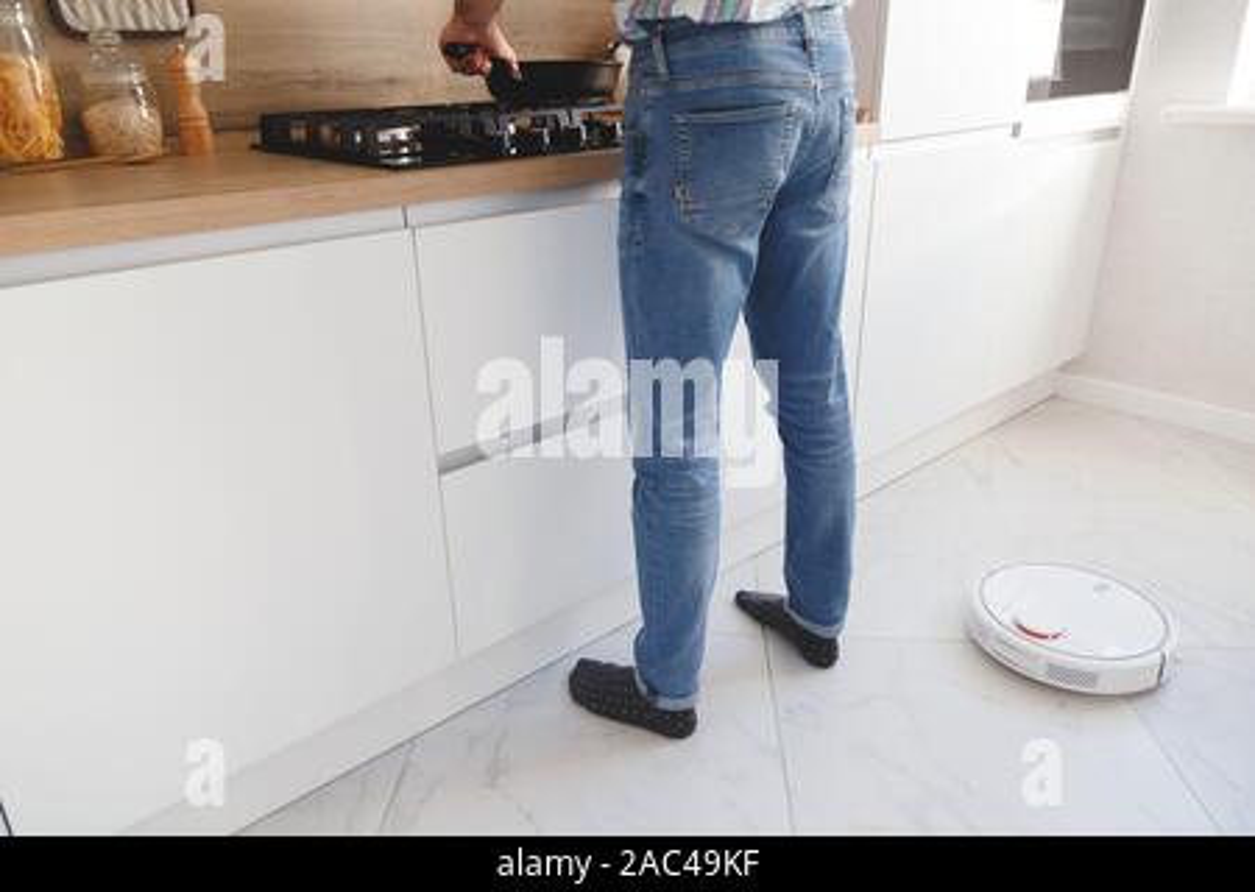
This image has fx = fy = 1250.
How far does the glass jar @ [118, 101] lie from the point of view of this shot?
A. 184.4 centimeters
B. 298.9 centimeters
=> A
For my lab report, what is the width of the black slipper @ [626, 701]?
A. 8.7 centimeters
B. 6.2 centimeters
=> A
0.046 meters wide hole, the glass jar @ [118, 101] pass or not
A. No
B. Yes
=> A
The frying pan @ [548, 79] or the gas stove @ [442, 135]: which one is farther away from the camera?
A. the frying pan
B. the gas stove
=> A
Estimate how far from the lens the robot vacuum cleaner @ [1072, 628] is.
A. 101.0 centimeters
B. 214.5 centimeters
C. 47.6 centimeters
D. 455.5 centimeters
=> B
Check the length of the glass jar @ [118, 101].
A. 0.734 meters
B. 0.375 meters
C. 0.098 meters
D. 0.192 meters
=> D
